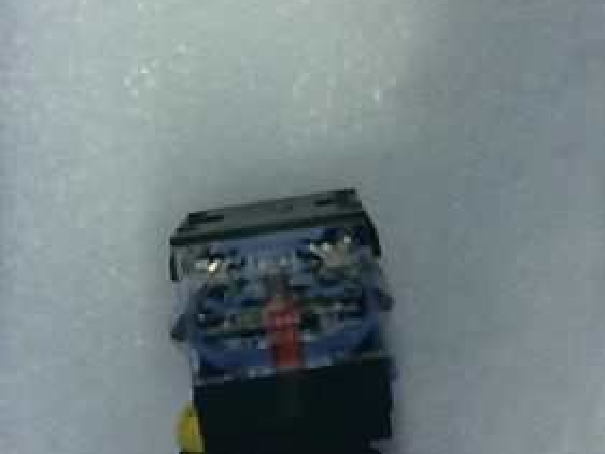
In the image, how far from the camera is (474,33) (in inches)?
7.15

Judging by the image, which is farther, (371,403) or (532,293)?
(532,293)

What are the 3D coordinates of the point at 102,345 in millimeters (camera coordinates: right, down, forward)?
(-38, 22, 191)

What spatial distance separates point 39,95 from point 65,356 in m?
0.049

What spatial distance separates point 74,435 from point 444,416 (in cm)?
7.1

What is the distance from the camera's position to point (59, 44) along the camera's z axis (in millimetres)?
181

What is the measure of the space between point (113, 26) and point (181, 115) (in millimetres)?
20

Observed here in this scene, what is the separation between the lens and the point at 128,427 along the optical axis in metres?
0.194

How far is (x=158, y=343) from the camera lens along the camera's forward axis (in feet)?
0.627

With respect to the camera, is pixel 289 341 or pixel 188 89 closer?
pixel 289 341

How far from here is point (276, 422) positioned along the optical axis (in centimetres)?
16.5

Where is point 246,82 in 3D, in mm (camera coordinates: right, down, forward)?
(-10, -27, 182)

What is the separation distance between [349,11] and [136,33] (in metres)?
0.039

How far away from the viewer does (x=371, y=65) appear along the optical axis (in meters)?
0.182

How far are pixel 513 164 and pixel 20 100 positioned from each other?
92mm

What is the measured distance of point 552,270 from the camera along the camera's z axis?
0.624 feet

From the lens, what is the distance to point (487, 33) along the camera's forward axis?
182 mm

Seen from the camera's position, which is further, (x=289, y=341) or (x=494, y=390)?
(x=494, y=390)

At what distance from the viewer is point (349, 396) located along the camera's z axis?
0.164m

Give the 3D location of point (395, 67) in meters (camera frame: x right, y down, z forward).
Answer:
(0.017, -0.029, 0.182)

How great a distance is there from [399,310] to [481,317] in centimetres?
1.6
